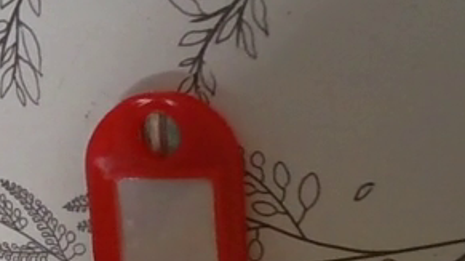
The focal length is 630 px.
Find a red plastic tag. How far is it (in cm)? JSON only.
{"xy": [163, 154], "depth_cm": 8.5}
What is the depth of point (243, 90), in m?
0.081
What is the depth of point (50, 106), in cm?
9.3
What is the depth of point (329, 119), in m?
0.078
